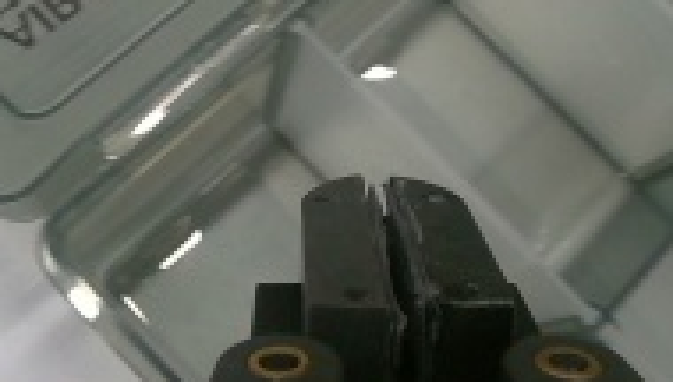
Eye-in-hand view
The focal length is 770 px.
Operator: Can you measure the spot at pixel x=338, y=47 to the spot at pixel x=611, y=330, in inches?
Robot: 3.2 inches
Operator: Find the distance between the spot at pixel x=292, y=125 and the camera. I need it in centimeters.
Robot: 14.7 centimeters
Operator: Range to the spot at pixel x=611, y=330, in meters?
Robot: 0.157 meters
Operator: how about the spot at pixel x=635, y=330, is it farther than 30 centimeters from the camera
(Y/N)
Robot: N
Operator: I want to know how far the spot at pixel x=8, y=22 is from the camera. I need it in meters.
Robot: 0.133 meters
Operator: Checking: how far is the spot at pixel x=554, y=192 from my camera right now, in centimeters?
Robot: 16.3 centimeters
